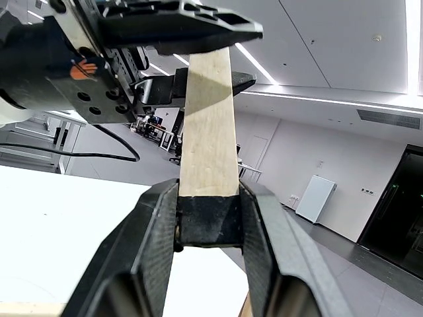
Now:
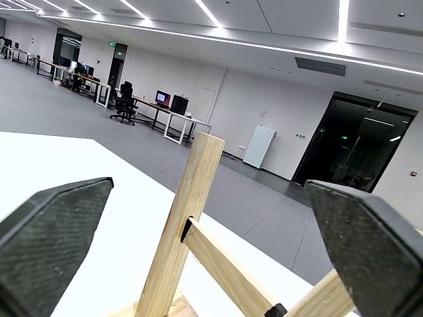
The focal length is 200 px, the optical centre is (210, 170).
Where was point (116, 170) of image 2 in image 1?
hidden
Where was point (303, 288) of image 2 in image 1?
out of view
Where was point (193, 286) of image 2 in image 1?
out of view
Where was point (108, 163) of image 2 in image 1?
hidden
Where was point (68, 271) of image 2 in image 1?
on the gripper
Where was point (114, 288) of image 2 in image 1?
out of view
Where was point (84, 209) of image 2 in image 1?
on the gripper
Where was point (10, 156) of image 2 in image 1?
[90, 204]
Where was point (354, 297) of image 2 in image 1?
on the gripper
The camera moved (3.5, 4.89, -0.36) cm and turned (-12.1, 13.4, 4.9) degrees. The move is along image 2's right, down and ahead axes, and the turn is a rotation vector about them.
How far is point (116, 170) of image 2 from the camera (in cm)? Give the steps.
In image 1: hidden, so can't triangulate
Depth ≈ 61.5 cm
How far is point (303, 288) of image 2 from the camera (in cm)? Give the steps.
In image 1: out of view, so can't triangulate
Depth ≈ 40.8 cm
